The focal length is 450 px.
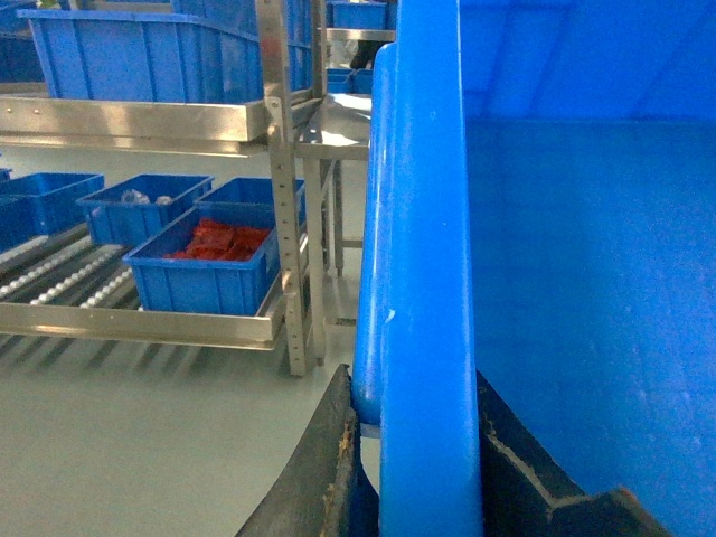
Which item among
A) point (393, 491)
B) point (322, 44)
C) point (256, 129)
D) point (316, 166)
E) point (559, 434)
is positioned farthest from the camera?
point (322, 44)

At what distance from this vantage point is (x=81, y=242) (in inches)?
68.30

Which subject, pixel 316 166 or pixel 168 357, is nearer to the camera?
pixel 316 166

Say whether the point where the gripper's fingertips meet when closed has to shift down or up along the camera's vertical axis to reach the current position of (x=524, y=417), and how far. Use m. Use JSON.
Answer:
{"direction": "down", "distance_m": 0.045}

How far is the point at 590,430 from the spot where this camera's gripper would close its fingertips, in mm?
163

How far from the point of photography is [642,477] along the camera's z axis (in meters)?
0.212

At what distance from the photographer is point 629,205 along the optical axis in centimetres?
26.7

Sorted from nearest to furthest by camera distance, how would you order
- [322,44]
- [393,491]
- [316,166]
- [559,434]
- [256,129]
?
[393,491] < [559,434] < [256,129] < [316,166] < [322,44]

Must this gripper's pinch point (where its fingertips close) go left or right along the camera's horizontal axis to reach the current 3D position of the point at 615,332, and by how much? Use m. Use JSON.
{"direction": "right", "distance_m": 0.122}

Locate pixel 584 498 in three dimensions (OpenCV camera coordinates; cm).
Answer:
(2.9, 2.9, 6.0)

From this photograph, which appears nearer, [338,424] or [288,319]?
[338,424]

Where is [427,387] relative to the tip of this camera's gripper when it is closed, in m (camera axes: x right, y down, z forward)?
(0.001, -0.005, -0.027)

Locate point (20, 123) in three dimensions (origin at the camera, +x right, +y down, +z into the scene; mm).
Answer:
(-737, -331, 952)

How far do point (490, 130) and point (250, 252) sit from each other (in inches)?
50.33

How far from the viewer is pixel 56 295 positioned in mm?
1361

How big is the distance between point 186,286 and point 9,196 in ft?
3.317

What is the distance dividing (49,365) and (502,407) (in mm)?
1901

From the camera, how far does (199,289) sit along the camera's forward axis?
3.943 feet

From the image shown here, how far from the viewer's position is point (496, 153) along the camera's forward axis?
280 mm

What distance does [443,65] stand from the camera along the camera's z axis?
0.330 ft

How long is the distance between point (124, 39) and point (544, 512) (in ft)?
3.497

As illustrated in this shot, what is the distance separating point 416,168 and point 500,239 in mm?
181

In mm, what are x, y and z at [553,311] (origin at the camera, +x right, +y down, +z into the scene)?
(99, 17, 242)

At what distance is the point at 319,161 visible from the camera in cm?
118.7

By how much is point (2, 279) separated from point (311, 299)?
3.299 ft

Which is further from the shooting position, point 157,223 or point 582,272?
point 157,223

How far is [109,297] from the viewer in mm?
1324
